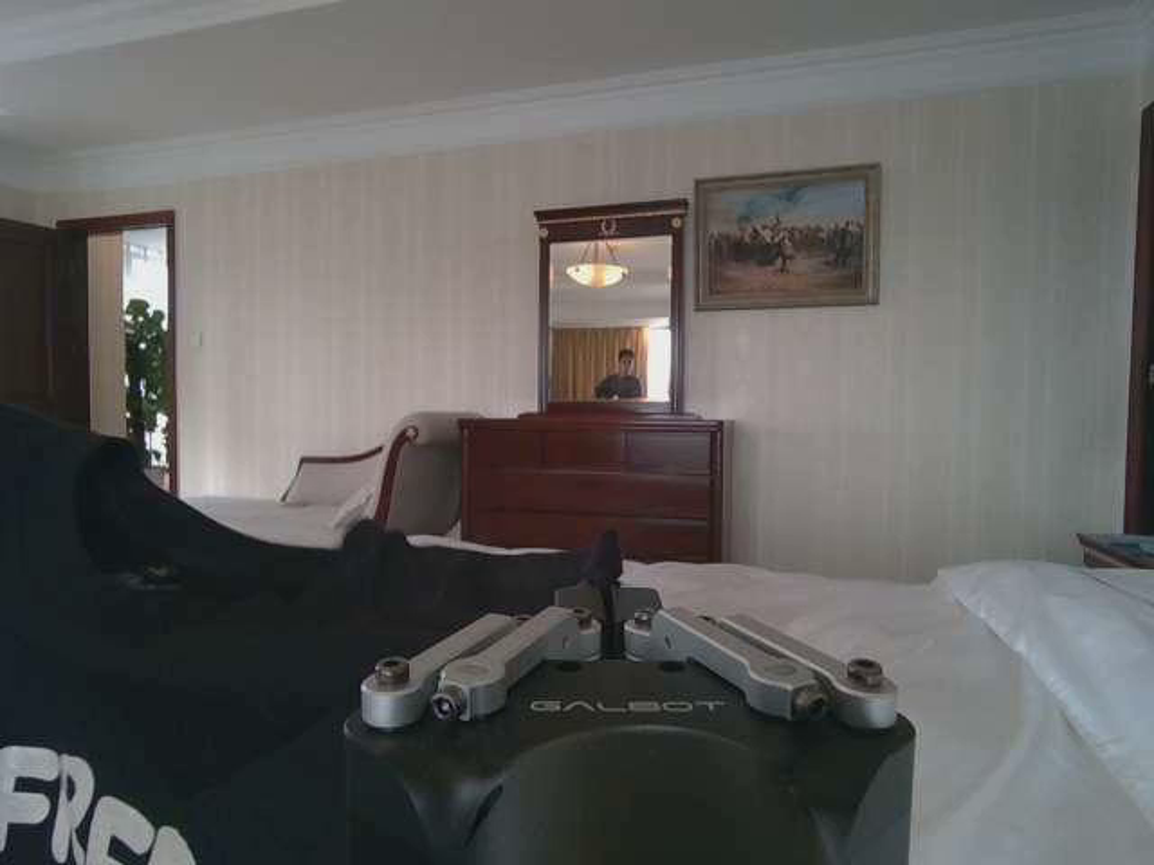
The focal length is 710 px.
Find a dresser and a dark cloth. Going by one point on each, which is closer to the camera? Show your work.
Dresser: pixel (550, 478), depth ≈ 304.3 cm
Dark cloth: pixel (615, 386), depth ≈ 341.4 cm
Compare the depths: 304.3 < 341.4
Closer to the camera: dresser
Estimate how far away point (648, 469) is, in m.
2.922
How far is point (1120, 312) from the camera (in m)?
2.817
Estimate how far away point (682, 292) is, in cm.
330.3
